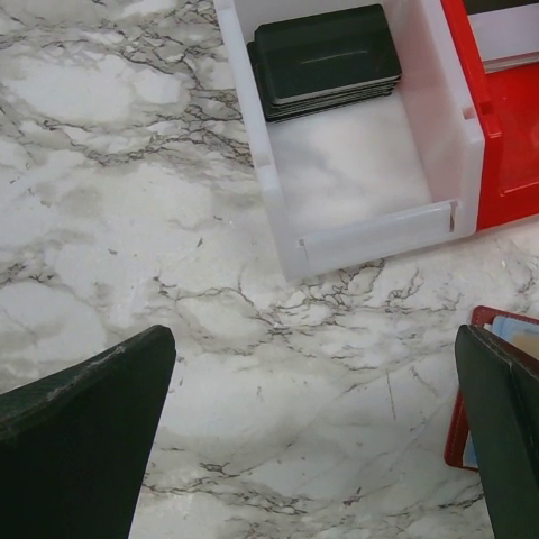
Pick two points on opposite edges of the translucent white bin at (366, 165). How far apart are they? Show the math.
Actual size ~ 11.8 cm
Edge pixels: (249, 141), (467, 87)
Size in pixels = sqrt((467 - 249)**2 + (141 - 87)**2) = 225 px
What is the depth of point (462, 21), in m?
0.263
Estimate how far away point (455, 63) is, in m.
0.259
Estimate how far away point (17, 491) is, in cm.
7.5
